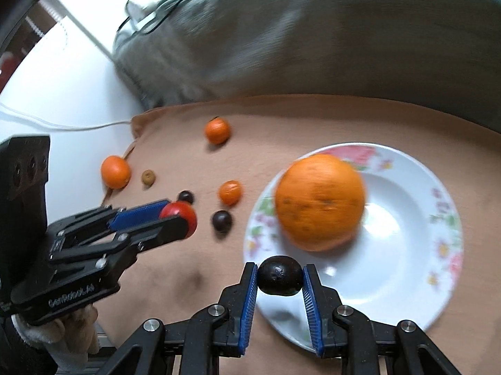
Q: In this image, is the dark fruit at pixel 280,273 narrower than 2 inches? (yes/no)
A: Yes
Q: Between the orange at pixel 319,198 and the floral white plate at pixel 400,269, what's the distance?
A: Around 3.6 inches
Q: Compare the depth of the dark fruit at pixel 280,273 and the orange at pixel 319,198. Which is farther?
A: The orange
